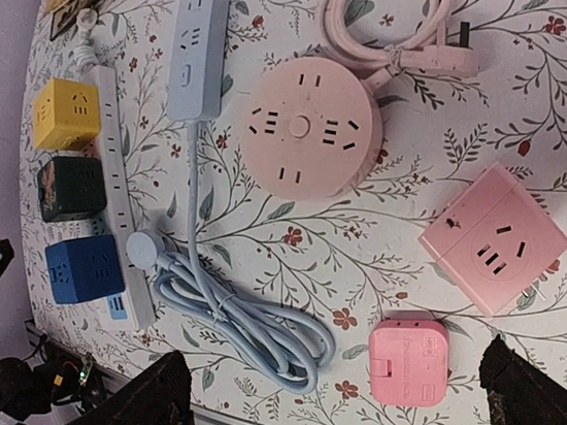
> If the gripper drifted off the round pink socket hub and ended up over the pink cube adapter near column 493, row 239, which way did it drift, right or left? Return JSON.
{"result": "right"}
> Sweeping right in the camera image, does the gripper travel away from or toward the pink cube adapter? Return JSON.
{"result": "toward"}
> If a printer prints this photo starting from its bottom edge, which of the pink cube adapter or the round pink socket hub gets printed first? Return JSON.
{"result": "the pink cube adapter"}
